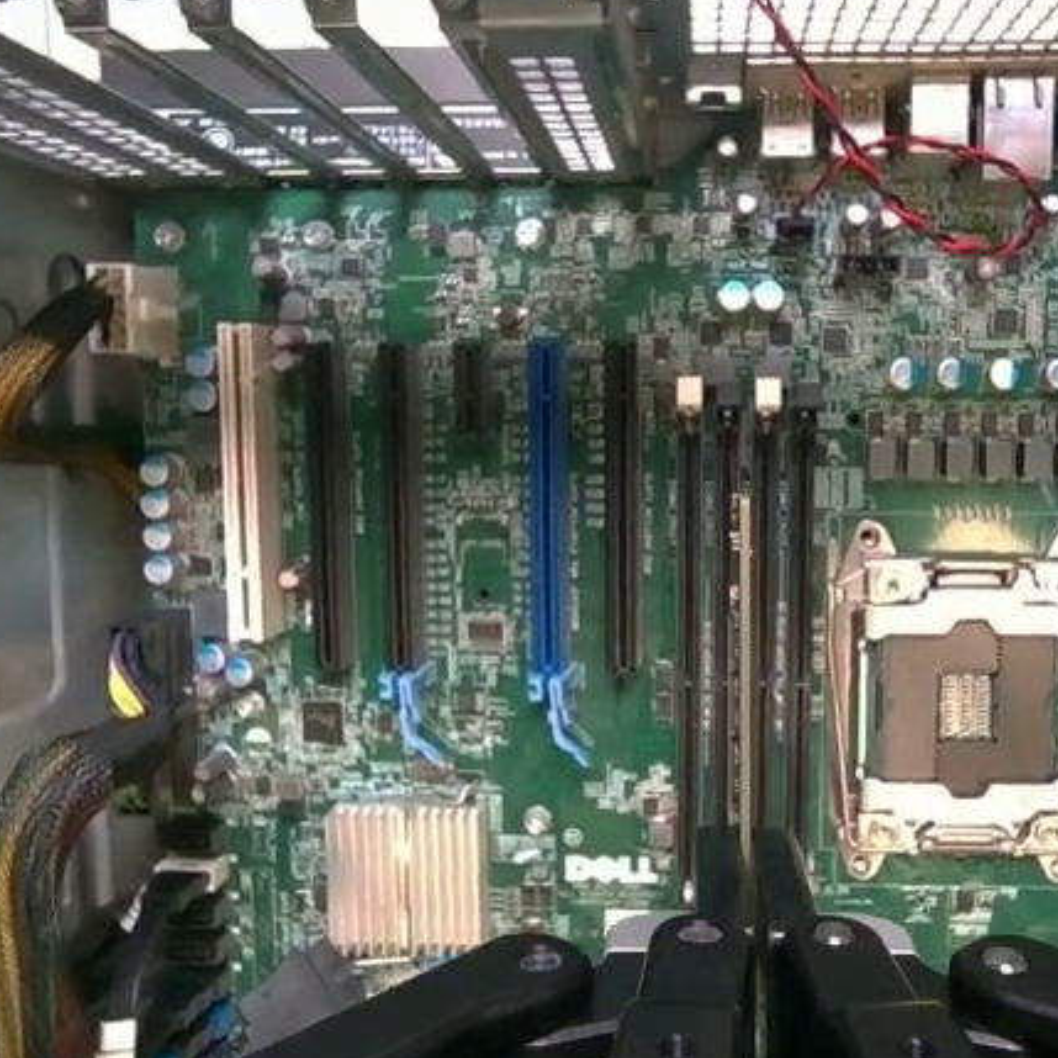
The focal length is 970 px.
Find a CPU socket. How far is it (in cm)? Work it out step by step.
Position in the image: (967, 659)
Opposite edges: (965, 853), (969, 557)
Apparent span = √((969 - 965)² + (853 - 557)²) = 296 px
Physical span ≈ 8.4 cm
Depth = focal length × physical span / apparent span = 970 × 8.4 / 296 = 27.5 cm
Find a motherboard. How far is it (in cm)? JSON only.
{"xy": [590, 524], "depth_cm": 27.1}
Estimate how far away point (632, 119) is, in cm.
20.8
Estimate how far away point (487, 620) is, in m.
0.27
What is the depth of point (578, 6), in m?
0.15
